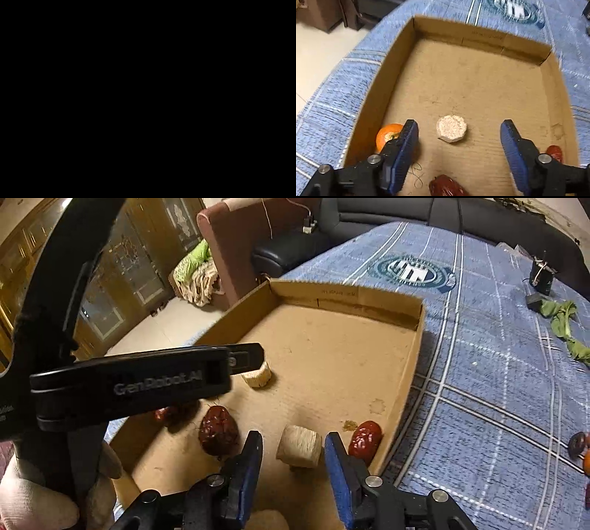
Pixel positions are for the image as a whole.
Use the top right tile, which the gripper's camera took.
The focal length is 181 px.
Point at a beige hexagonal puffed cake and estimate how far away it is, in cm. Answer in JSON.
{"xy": [451, 128], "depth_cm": 15.8}
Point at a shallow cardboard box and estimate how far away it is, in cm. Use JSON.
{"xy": [555, 68], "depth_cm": 22.0}
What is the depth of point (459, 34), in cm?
23.8
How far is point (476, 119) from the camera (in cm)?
18.6
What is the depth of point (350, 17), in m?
1.18
